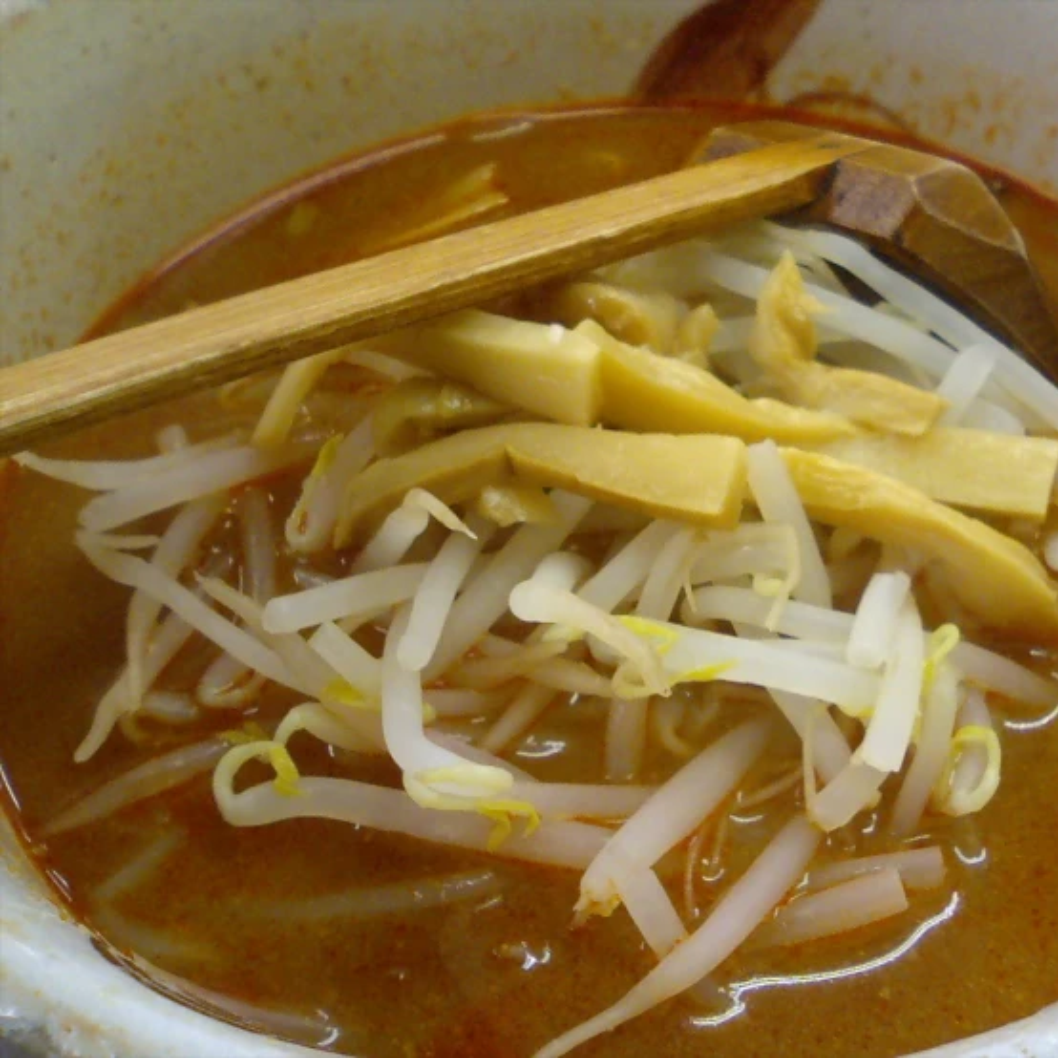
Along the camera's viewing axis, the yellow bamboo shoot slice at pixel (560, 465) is 25.8 cm out.
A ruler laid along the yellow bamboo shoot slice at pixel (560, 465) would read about 5.2 cm.
